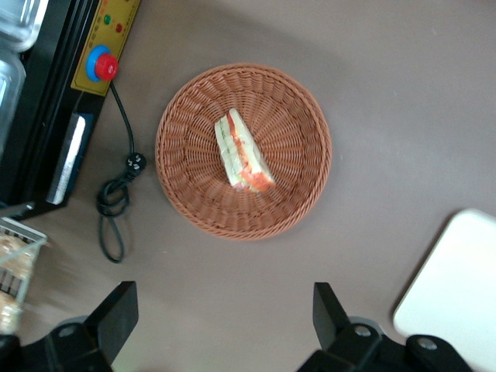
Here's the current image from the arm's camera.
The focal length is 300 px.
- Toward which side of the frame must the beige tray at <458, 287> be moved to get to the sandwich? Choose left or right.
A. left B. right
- A
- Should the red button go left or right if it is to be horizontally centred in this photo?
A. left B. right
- B
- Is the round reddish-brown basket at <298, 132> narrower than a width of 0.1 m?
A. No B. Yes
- A
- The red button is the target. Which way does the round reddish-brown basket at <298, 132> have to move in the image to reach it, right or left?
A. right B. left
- B
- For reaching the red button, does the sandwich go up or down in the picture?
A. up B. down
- A
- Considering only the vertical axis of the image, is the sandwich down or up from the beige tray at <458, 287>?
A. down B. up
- B
